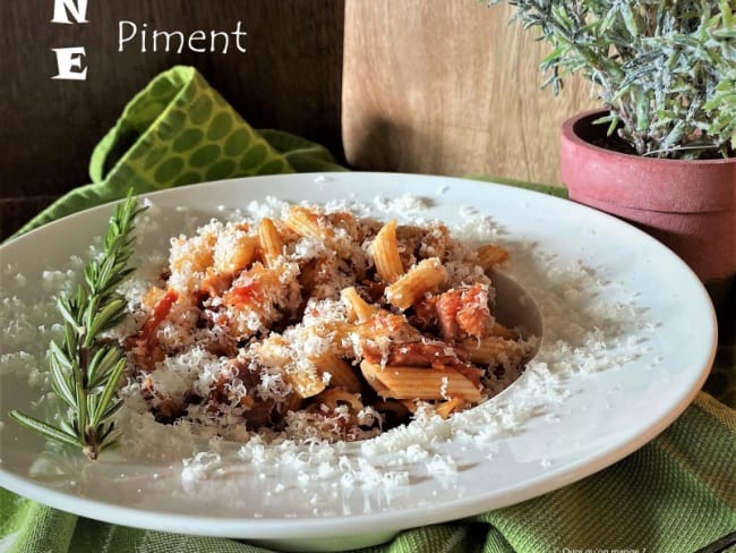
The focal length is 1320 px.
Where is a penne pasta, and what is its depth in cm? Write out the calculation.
Pixel: (322, 326)
Edges: (121, 340), (532, 340)
Size in pixels = 532 - 121 = 411 px
Actual size: about 16.7 cm
Depth = focal length * actual size / size in pixels = 1320 * 16.7 / 411 = 53.6 cm
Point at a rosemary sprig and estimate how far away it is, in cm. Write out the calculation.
Pixel: (84, 348)
Edges: (70, 443), (129, 194)
Size in pixels = sqrt((129 - 70)^2 + (443 - 194)^2) = 256 px
Actual size: about 9.6 cm
Depth = focal length * actual size / size in pixels = 1320 * 9.6 / 256 = 49.5 cm
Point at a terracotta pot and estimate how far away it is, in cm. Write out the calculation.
Pixel: (658, 195)
Edges: (563, 141), (735, 240)
Size in pixels = sqrt((735 - 563)^2 + (240 - 141)^2) = 198 px
Actual size: about 9.0 cm
Depth = focal length * actual size / size in pixels = 1320 * 9.0 / 198 = 60.0 cm
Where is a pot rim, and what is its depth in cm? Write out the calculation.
Pixel: (600, 112)
Edges: (562, 126), (734, 162)
Size in pixels = sqrt((734 - 562)^2 + (162 - 126)^2) = 176 px
Actual size: about 8.6 cm
Depth = focal length * actual size / size in pixels = 1320 * 8.6 / 176 = 64.5 cm
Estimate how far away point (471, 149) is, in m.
0.799
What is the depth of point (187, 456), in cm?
47.0
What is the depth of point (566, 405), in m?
0.488
